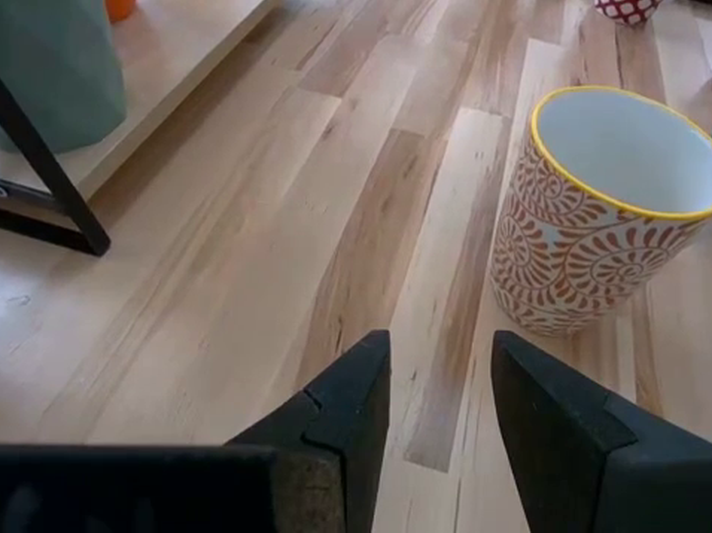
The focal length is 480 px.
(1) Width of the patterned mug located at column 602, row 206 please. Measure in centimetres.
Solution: Maybe 8.4 centimetres.
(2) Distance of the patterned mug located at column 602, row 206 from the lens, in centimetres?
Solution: The depth is 17.9 centimetres.
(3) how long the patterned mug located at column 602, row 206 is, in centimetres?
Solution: I'd guess 11.9 centimetres.
